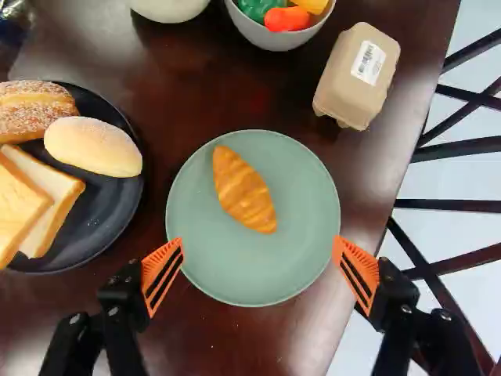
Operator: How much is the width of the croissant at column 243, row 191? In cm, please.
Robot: Approx. 6.8 cm
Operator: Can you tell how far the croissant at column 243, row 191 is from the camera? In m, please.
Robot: Approx. 0.247 m
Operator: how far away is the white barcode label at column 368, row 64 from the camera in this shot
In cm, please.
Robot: Approx. 25.8 cm
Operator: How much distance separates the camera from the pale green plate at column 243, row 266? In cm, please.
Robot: Approx. 27.9 cm
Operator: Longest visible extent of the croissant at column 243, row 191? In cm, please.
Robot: Approx. 12.8 cm
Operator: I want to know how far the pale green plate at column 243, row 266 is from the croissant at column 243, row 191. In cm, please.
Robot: Approx. 11.7 cm
